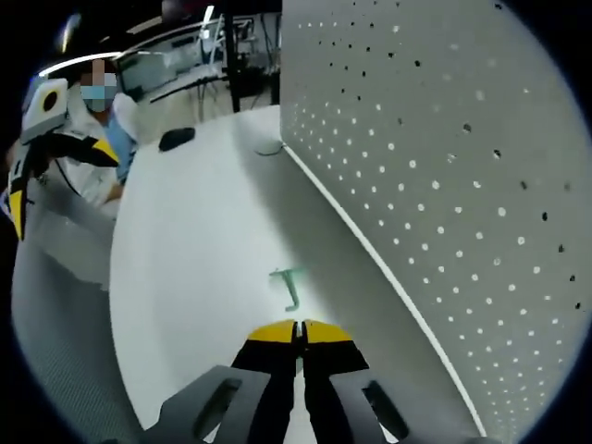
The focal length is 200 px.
1. How big is the depth gap between pixel 425,293 and pixel 316,326?
A. 0.034 metres
B. 0.066 metres
C. 0.009 metres
D. 0.017 metres
B
2. How far off is pixel 234,285 from whoever took this picture?
A. 0.201 metres
B. 0.702 metres
C. 0.305 metres
D. 0.463 metres
A
3. Is pixel 199,76 nearer the camera than pixel 172,178, or is it the reverse?
A. pixel 172,178
B. pixel 199,76
A
4. Is it pixel 288,207 or pixel 238,139 that's closer to the camera?
A. pixel 288,207
B. pixel 238,139
A
5. I'd like to know the distance between pixel 288,207 and pixel 199,76.
A. 0.246 metres
B. 0.417 metres
C. 0.708 metres
C
